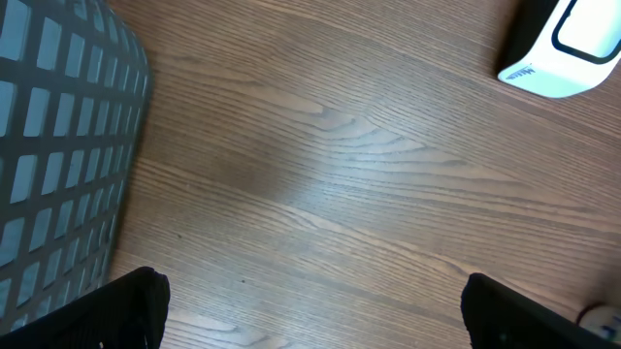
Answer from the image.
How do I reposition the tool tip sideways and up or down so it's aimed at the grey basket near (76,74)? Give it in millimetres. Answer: Left by 141 mm; up by 44 mm
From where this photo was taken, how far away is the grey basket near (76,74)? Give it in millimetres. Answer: Roughly 187 mm
